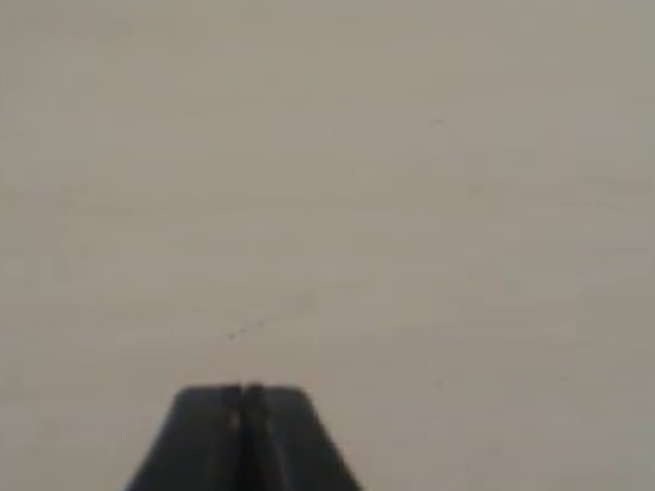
(1) The surface at x=282, y=3 to the surface at x=192, y=204, how far?
Solution: About 0.169 metres, straight-line.
(2) Which one is deeper in the image, the surface at x=328, y=310 or the surface at x=111, y=14?
Solution: The surface at x=111, y=14 is farther.
(3) What's the distance to the surface at x=282, y=3 from the camera position?
Solution: The surface at x=282, y=3 sits about 0.565 metres away.
(4) What distance is the surface at x=192, y=204 from the camera at?
Solution: About 0.437 metres from the camera.
